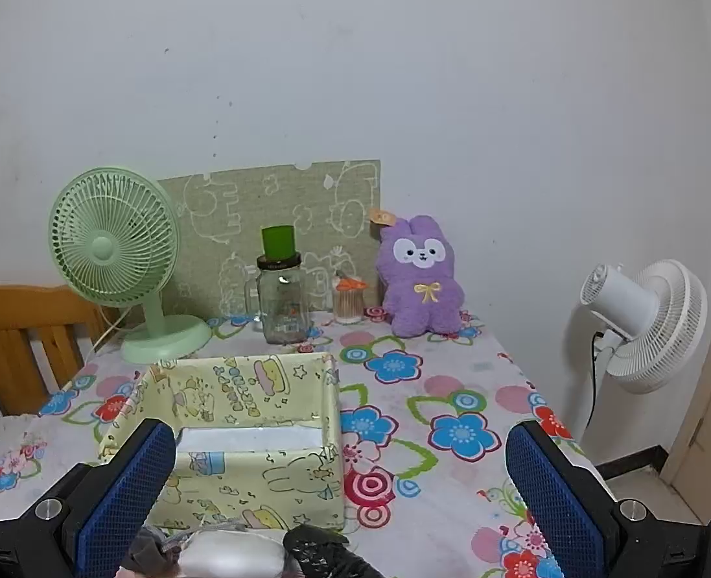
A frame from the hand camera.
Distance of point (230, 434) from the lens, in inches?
~15.8 in

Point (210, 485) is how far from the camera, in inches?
~10.3 in

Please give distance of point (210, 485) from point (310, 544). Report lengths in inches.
~3.5 in

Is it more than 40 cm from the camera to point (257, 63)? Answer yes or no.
yes

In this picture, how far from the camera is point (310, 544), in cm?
~24.0 cm

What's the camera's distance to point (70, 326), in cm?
~72.2 cm

